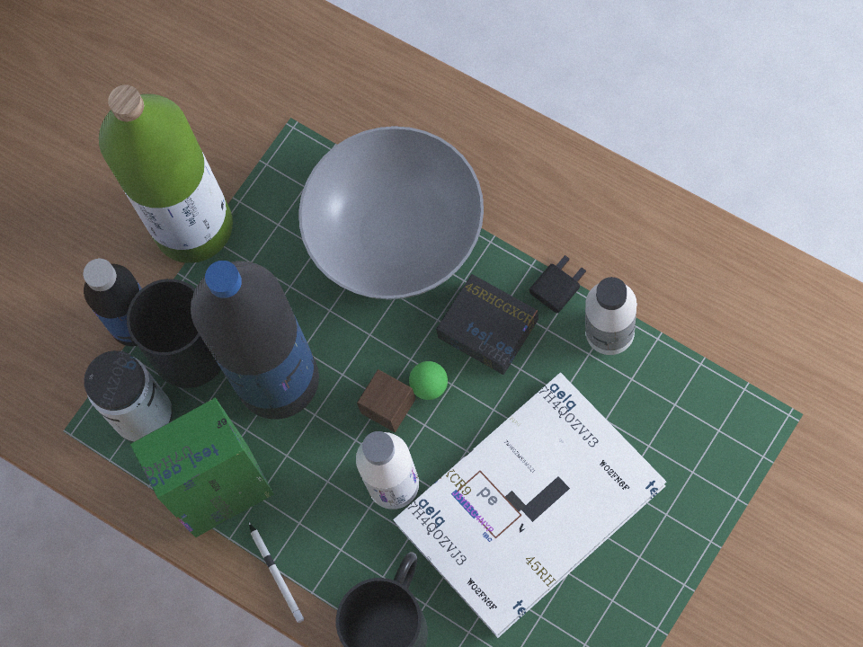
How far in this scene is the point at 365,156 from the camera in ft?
6.40

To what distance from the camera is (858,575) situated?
1799mm

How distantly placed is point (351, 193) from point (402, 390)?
0.785 feet

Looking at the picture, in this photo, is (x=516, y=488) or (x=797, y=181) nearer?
(x=516, y=488)

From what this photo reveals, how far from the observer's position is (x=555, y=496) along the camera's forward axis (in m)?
1.83

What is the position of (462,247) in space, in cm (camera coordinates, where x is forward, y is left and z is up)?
(191.2, -3.2, 8.0)

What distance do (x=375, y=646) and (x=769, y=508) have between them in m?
0.42

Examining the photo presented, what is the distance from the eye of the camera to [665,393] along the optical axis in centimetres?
187.3

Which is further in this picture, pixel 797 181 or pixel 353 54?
pixel 797 181

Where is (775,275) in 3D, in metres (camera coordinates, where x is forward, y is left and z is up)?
(1.906, -0.359, 0.050)

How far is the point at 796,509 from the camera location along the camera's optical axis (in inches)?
71.86

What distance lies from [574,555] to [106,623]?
996 millimetres

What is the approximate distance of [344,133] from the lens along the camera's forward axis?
199.8cm

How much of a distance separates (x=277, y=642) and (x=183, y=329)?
0.76 metres

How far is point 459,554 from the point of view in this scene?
1.82 metres

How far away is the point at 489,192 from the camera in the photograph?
196.2 cm

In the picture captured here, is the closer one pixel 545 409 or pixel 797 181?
pixel 545 409
